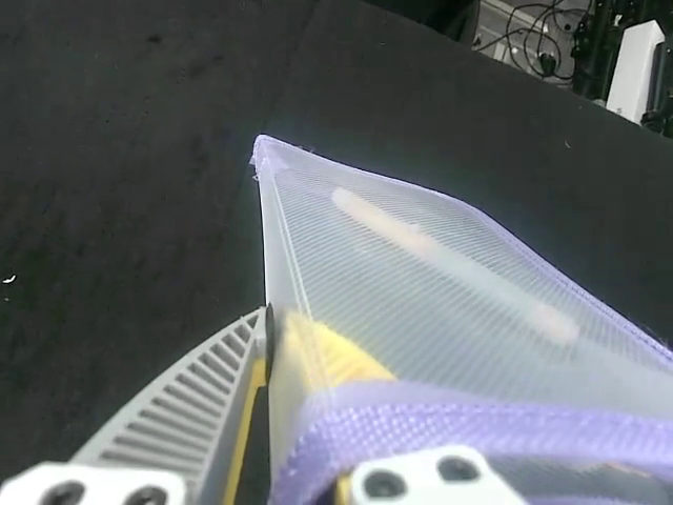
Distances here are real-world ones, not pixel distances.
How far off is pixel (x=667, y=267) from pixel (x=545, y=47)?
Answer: About 1.290 m
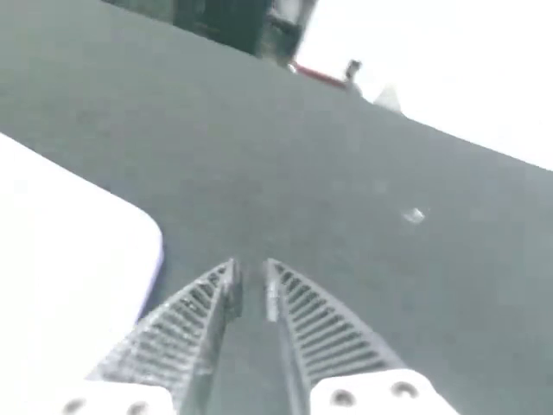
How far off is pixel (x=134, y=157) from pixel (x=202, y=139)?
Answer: About 0.061 m
